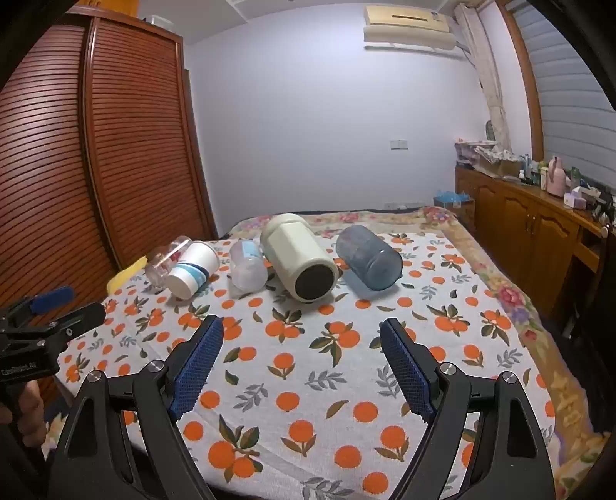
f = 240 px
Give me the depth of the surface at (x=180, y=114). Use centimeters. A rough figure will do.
108 cm from the camera.
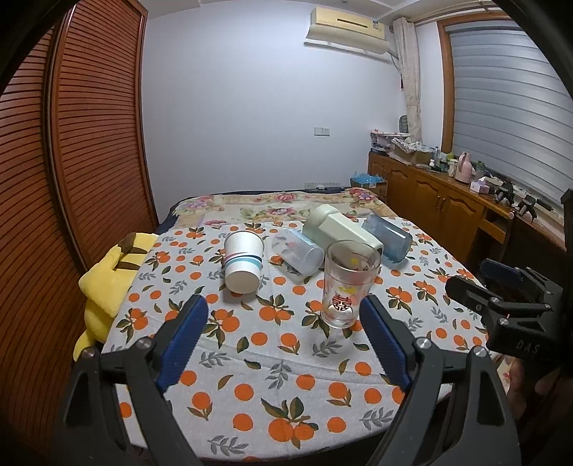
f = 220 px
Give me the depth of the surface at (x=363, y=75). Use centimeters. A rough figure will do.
182 cm from the camera.
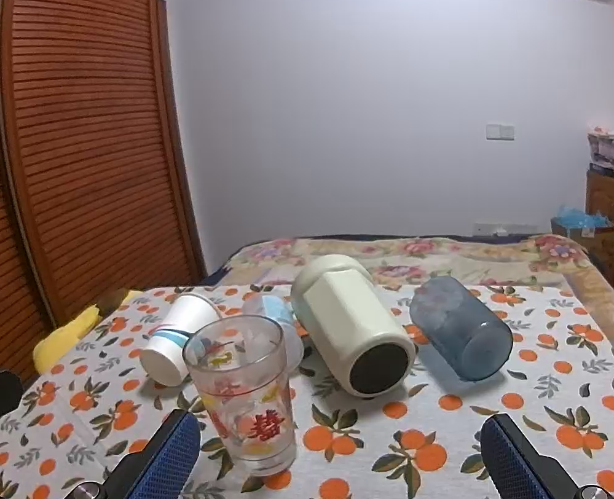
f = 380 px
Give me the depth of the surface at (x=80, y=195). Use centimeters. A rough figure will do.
92 cm from the camera.
